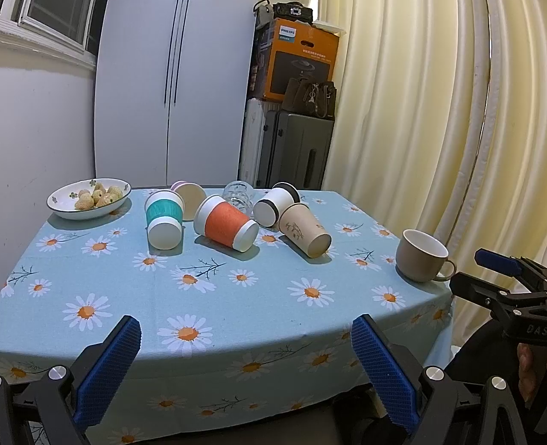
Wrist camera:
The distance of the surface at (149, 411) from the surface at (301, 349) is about 22.4 centimeters.
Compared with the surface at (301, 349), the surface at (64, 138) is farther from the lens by 65.3 centimeters.
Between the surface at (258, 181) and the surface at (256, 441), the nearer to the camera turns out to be the surface at (256, 441).
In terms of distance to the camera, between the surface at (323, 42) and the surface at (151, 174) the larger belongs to the surface at (151, 174).
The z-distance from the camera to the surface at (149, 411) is 25.6 centimeters.
